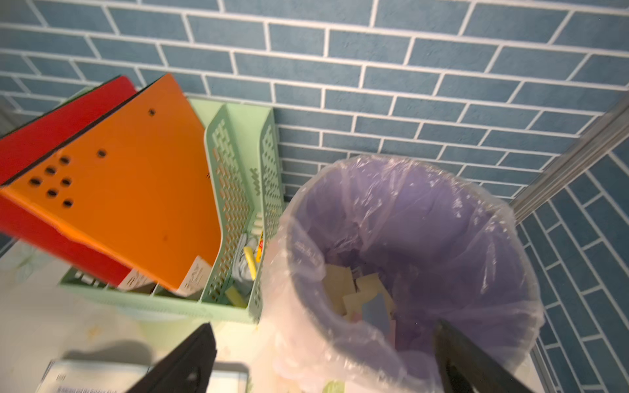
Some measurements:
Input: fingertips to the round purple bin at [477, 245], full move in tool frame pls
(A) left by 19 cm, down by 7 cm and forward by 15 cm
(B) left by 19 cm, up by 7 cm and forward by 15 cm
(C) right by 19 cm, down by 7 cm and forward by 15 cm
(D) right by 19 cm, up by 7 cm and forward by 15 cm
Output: C
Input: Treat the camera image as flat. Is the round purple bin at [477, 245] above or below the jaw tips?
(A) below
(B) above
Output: B
